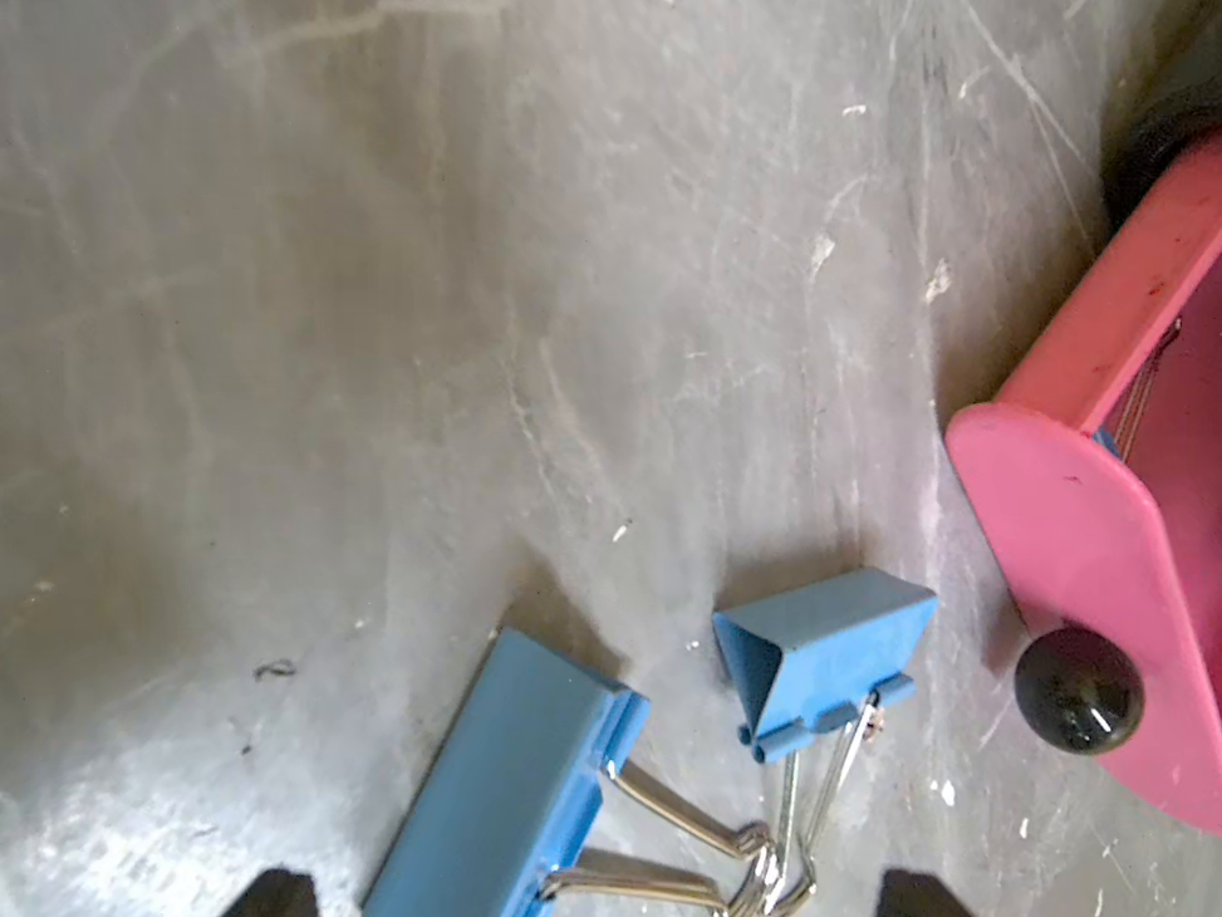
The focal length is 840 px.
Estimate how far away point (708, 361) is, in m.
0.165
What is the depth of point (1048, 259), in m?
0.230
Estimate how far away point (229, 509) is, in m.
0.118
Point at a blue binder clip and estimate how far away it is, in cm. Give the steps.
Location: (815, 646)
Endpoints: (812, 584), (854, 718)
Size in pixels = √((854 - 812)² + (718 - 584)²) = 140 px
True size ≈ 2.9 cm
Distance from the camera = focal length × true size / size in pixels = 840 × 2.9 / 140 = 17.4 cm
